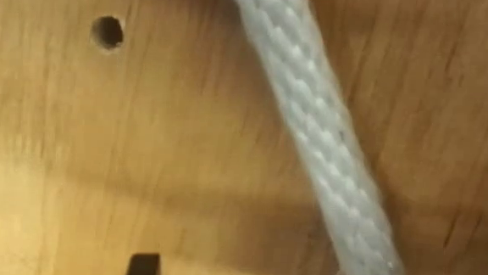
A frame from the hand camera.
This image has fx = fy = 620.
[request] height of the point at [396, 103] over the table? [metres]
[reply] 0.000 m
